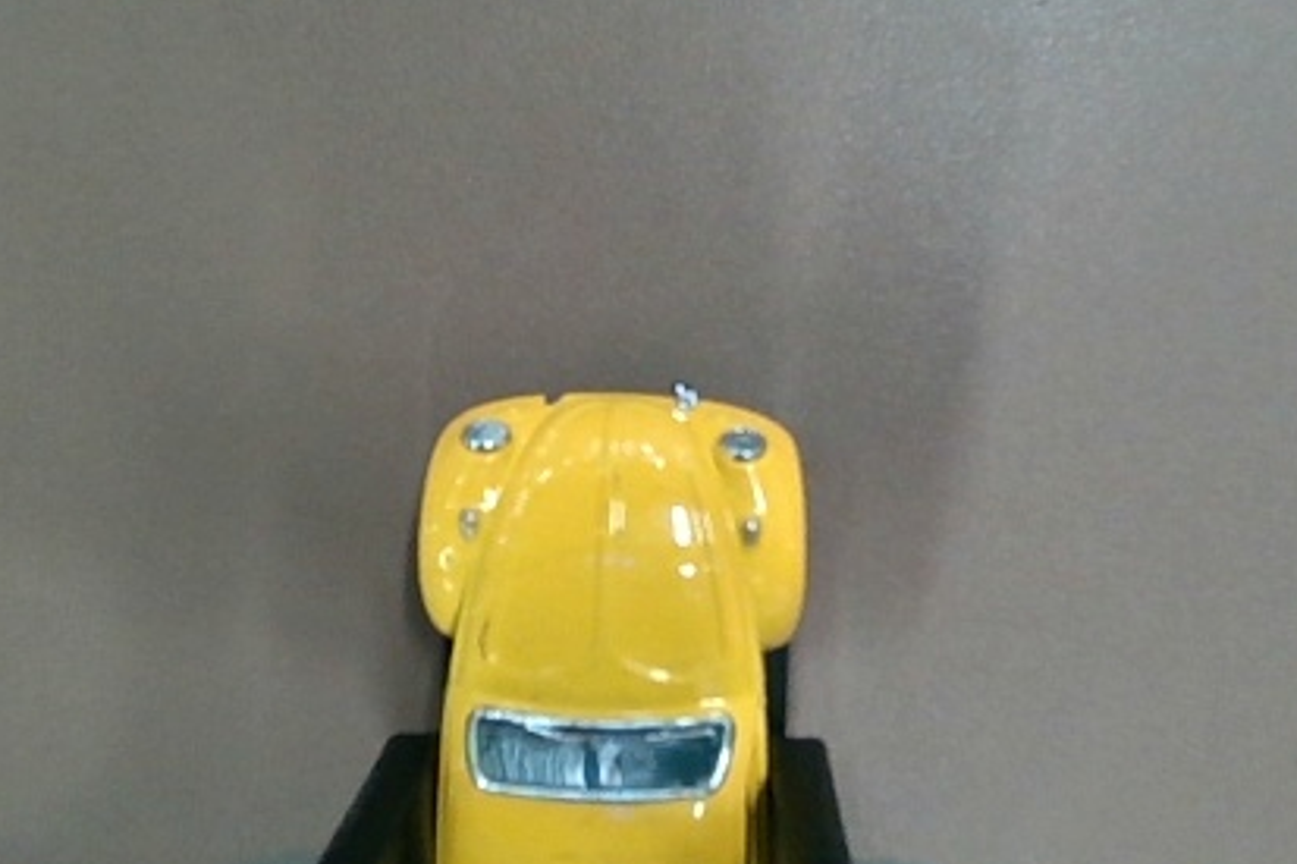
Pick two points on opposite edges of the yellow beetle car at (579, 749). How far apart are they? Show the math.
Physical size ≈ 3.6 cm
Opposite edges: (444, 749), (767, 749)
Apparent size = 767 - 444 = 323 px
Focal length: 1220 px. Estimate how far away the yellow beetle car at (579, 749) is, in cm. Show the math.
Distance from the camera = focal length × physical size / apparent size = 1220 × 3.6 / 323 = 13.6 cm
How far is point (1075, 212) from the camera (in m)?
0.165
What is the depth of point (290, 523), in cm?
16.4
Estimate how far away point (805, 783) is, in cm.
14.2
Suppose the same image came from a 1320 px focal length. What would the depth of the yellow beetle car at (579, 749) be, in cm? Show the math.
Distance from the camera = focal length × physical size / apparent size = 1320 × 3.6 / 323 = 14.7 cm
